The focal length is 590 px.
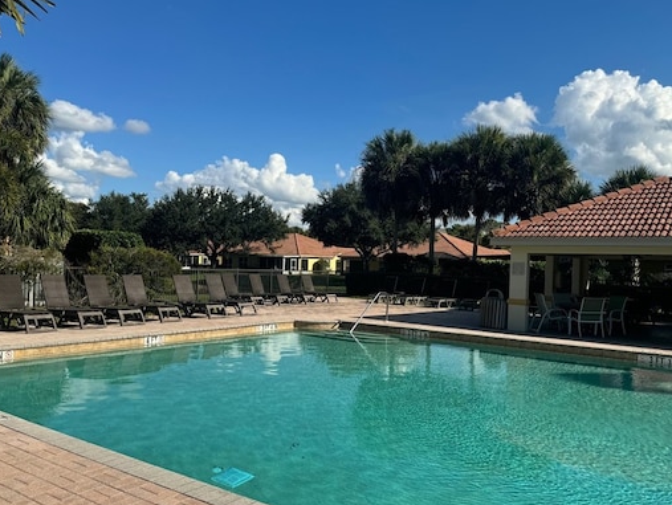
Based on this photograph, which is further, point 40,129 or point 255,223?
point 255,223

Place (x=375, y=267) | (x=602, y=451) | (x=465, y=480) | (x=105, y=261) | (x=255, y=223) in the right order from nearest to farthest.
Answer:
1. (x=465, y=480)
2. (x=602, y=451)
3. (x=105, y=261)
4. (x=375, y=267)
5. (x=255, y=223)

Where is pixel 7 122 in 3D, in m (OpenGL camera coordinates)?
(-14.08, 5.55, -25.72)

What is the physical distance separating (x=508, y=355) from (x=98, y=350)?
8511 mm

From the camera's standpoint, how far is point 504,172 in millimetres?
28526

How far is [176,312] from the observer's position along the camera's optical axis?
16.7m

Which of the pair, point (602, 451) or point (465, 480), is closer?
point (465, 480)

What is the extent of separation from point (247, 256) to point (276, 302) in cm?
3659

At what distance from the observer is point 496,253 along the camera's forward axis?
35884mm

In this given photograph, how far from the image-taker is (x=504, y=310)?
15814 millimetres

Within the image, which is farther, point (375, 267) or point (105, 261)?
point (375, 267)

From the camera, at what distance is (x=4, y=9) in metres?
3.97

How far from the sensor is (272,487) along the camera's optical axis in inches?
204

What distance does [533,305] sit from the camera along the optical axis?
1699 centimetres

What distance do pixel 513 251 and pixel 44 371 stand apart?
11.2 m

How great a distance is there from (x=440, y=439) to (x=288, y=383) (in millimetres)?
3502

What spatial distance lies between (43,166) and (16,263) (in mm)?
11225

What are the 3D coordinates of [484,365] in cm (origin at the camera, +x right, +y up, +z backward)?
(296, -225, -1163)

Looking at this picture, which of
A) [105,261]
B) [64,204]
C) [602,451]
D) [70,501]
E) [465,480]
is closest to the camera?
[70,501]

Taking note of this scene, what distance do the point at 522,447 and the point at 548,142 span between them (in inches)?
966

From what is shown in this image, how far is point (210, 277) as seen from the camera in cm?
1792

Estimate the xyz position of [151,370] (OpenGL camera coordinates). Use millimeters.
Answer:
(-3298, -2116, -10529)

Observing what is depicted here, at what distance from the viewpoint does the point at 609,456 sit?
6.19 meters
